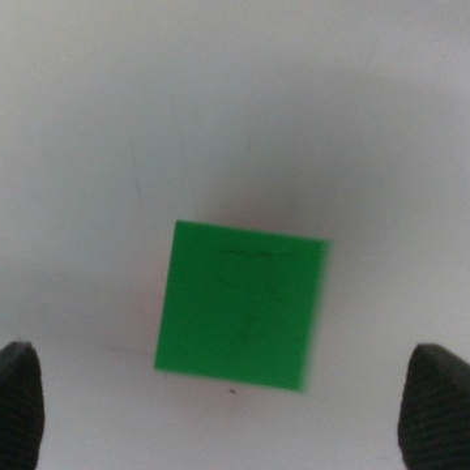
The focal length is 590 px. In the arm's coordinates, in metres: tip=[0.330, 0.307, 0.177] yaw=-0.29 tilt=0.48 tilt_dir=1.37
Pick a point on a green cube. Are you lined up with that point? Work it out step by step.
Green cube: pixel (240, 303)
Spot straight below the gripper: (218, 360)
Gap right in the picture ≈ 0.007 m
Gap up in the picture ≈ 0.019 m
Picture right, in the arm's axes = (cos(yaw), sin(yaw)) = (cos(-0.29), sin(-0.29)) = (0.958, -0.286)
Picture up, in the arm's axes = (-sin(yaw), cos(yaw)) = (0.286, 0.958)
Move = gap right * picture right + gap up * picture up = 0.007 * (0.958, -0.286) + 0.019 * (0.286, 0.958) = (0.012, 0.016) m
Goal = tip + move = (0.330, 0.307) + (0.012, 0.016) = (0.342, 0.323) m
Distance to move = sqrt(0.012^2 + 0.016^2) = 0.02000 m
Lined up (within 0.02 m)? 0.02000 >= 0.02, so no
